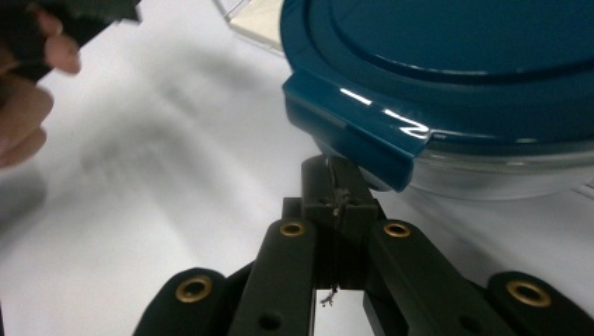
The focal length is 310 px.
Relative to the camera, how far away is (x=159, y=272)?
17.9 centimetres

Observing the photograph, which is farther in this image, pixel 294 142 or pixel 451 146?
pixel 294 142

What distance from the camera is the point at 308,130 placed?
0.357 ft

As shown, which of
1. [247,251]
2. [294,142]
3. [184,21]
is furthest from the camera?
[184,21]

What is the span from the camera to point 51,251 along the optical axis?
0.219m

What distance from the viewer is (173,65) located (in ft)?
0.954

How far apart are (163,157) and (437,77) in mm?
202

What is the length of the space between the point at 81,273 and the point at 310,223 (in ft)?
0.650

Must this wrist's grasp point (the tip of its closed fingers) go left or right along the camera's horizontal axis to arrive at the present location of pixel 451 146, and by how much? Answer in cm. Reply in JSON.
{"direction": "right", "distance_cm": 3.1}

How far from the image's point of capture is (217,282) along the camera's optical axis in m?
0.060

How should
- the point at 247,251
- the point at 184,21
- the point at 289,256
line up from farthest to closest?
the point at 184,21 → the point at 247,251 → the point at 289,256

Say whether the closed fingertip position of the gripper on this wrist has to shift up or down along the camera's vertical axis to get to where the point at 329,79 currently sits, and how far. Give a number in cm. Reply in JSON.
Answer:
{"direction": "up", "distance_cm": 3.5}

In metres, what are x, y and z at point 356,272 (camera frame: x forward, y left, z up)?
(0.082, -0.016, -0.028)

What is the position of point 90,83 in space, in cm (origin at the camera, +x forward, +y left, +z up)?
(32.8, 22.4, 9.2)

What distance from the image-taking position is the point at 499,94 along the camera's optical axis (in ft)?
0.250

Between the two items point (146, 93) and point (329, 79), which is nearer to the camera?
point (329, 79)

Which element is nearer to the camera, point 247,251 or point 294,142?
point 247,251

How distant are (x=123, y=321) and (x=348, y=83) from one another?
17.7 cm

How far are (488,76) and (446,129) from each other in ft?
0.060

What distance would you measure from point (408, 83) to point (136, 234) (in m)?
0.190

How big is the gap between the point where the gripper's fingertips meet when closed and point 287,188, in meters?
0.068

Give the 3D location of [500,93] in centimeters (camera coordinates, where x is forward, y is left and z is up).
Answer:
(7.6, -5.1, 1.9)

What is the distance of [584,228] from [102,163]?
1.004 ft

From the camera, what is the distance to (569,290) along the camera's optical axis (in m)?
0.114

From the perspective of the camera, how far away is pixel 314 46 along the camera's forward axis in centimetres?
11.2

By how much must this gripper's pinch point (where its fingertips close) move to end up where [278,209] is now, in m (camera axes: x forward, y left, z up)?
(0.061, 0.019, -0.017)

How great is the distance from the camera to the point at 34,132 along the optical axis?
193mm
